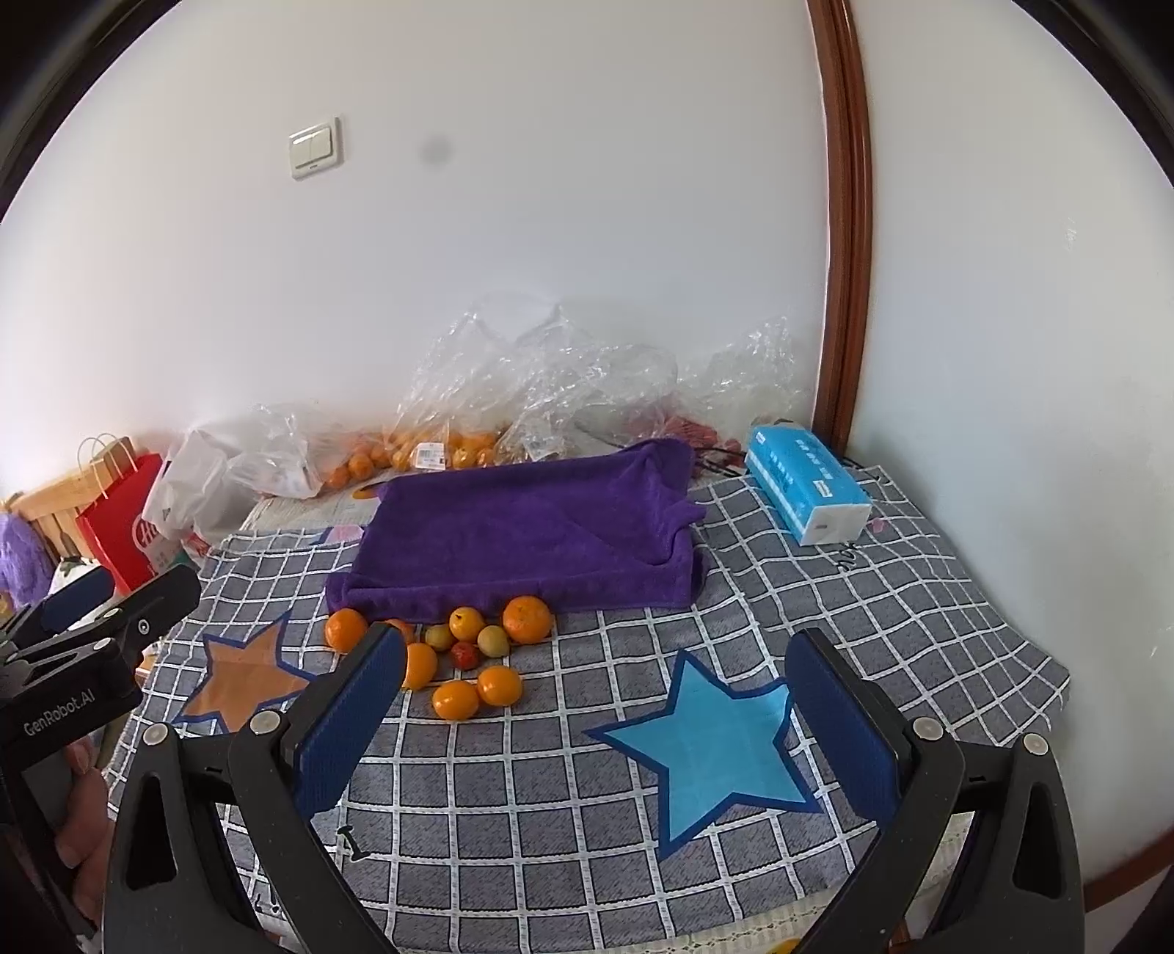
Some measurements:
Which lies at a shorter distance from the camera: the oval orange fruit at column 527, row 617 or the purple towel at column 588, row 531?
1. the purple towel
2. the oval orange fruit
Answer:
2
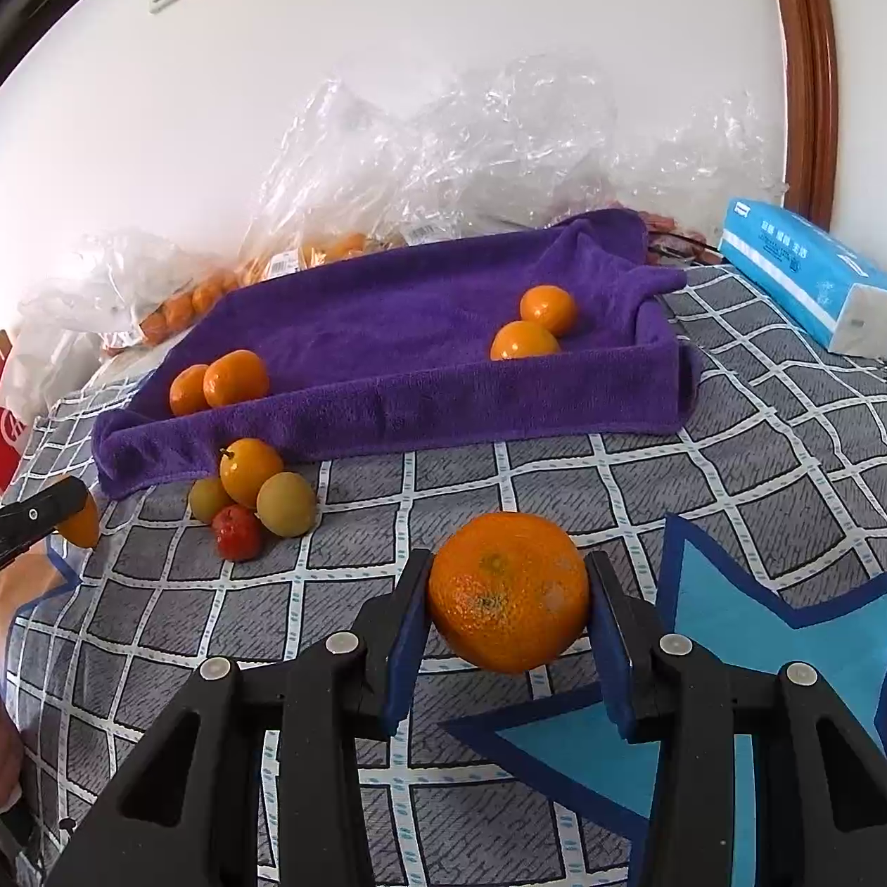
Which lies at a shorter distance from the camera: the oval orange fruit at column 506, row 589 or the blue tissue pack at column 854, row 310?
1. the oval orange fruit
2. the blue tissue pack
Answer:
1
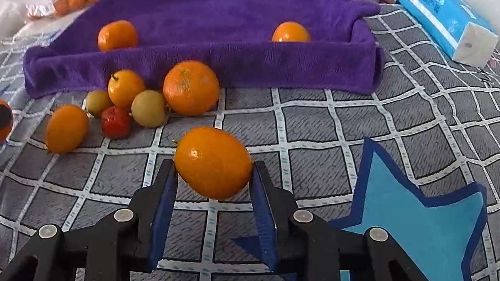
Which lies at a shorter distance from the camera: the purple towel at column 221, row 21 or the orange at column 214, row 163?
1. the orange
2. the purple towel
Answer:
1
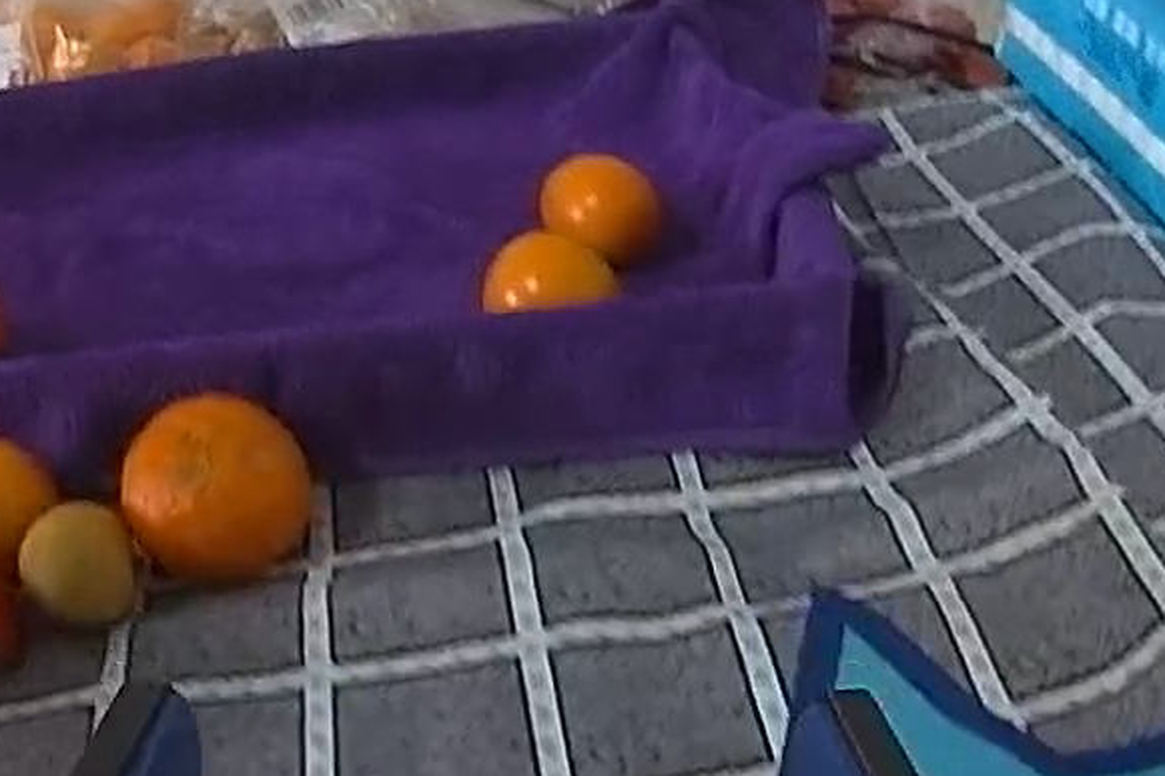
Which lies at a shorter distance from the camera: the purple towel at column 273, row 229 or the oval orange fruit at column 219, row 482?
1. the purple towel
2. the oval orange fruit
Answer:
2
